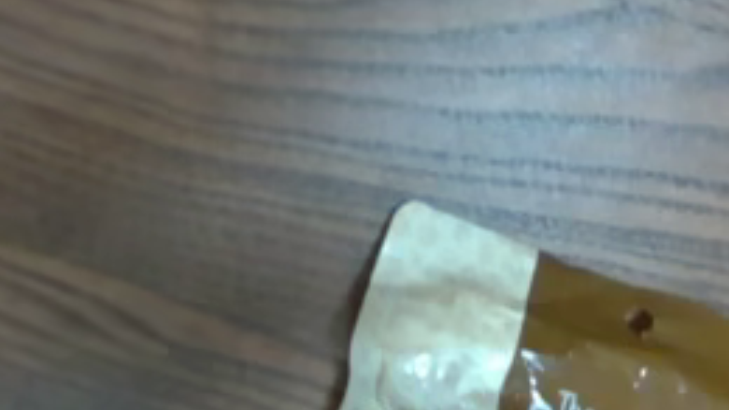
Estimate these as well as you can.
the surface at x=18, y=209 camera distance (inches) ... 10
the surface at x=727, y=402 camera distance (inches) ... 10
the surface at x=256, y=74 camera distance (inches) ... 10
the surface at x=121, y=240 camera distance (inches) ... 10
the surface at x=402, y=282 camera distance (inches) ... 10
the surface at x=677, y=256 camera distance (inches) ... 11
